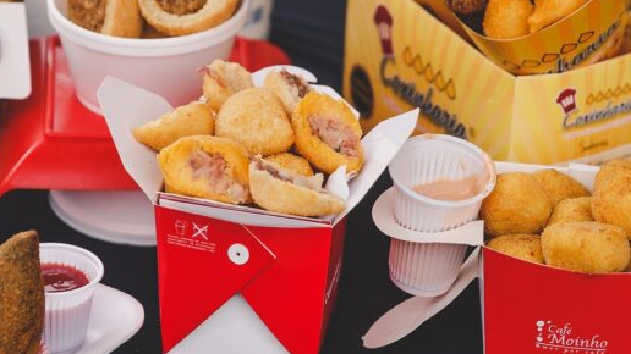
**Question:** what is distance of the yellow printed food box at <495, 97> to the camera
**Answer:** Roughly 108.0 cm from the viewpoint.

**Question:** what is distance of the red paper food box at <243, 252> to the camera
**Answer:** Roughly 97.4 cm from the viewpoint.

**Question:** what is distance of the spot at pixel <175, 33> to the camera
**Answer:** Roughly 107.7 cm from the viewpoint.

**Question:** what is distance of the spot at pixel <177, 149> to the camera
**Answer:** Roughly 96.9 cm from the viewpoint.

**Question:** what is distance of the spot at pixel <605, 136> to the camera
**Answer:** Roughly 110.0 cm from the viewpoint.

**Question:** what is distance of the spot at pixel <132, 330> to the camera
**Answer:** Roughly 100.7 cm from the viewpoint.

